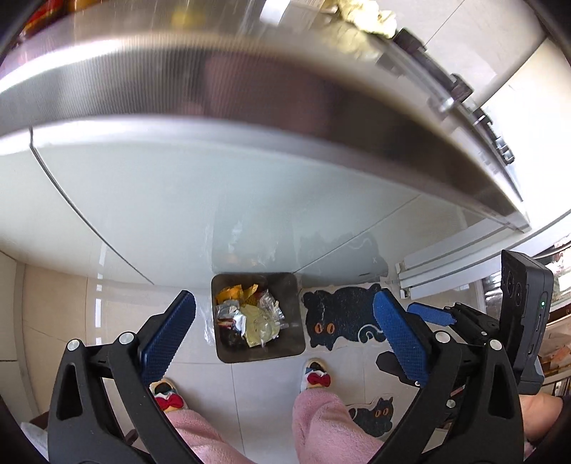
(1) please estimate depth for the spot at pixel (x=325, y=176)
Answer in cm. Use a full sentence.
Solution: From where the picture was taken, the spot at pixel (x=325, y=176) is about 17.4 cm away.
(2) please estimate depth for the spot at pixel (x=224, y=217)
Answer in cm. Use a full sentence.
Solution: From where the picture was taken, the spot at pixel (x=224, y=217) is about 22.6 cm away.
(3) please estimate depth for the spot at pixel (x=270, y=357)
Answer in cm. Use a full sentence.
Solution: From where the picture was taken, the spot at pixel (x=270, y=357) is about 40.8 cm away.
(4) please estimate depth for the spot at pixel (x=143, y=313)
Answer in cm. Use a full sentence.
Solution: From where the picture was taken, the spot at pixel (x=143, y=313) is about 62.9 cm away.
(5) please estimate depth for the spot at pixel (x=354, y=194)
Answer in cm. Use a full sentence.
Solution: From where the picture was taken, the spot at pixel (x=354, y=194) is about 20.5 cm away.
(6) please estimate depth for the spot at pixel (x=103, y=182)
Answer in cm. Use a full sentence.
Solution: From where the picture was taken, the spot at pixel (x=103, y=182) is about 14.0 cm away.
